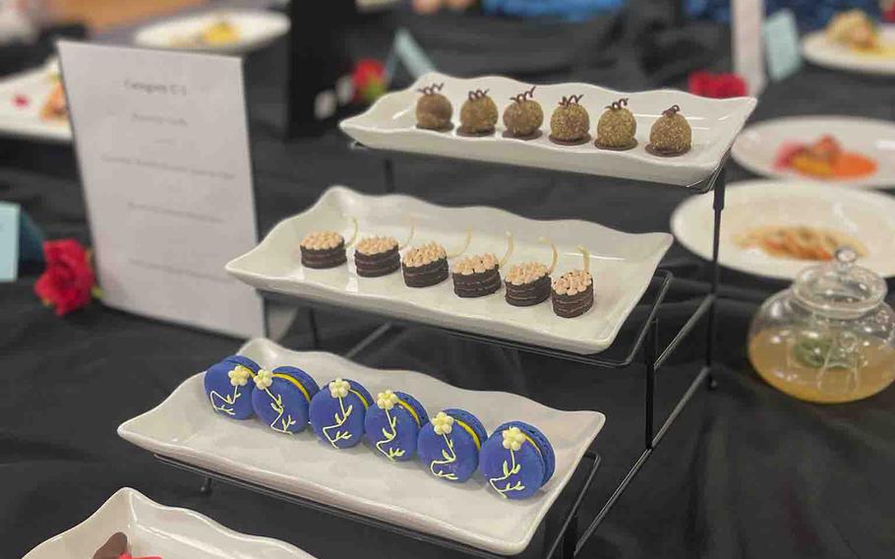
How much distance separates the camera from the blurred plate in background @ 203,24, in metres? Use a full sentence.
Measured from the camera, the blurred plate in background @ 203,24 is 2.17 metres away.

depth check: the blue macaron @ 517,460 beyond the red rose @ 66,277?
no

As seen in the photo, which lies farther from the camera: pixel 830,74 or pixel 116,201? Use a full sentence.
Depth comparison of pixel 830,74 and pixel 116,201: the farther is pixel 830,74.

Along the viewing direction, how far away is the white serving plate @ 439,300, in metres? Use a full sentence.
The photo places the white serving plate @ 439,300 at a depth of 1.09 metres.

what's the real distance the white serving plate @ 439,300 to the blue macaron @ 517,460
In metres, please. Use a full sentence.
The direct distance between the white serving plate @ 439,300 and the blue macaron @ 517,460 works out to 0.16 metres.

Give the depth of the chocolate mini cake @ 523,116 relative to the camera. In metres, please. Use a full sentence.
Seen from the camera, the chocolate mini cake @ 523,116 lies at a depth of 1.15 metres.

